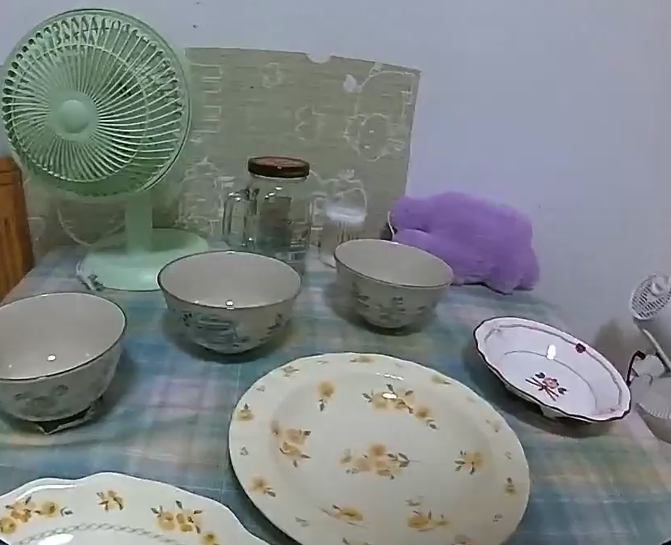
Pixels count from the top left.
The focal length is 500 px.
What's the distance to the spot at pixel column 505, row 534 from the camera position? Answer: Looks like 250 millimeters.
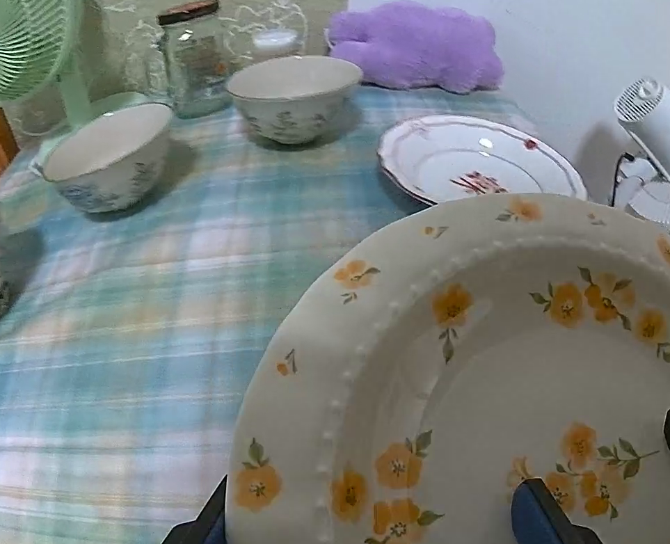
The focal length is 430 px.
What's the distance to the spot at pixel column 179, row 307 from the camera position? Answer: Looks like 272 millimeters.
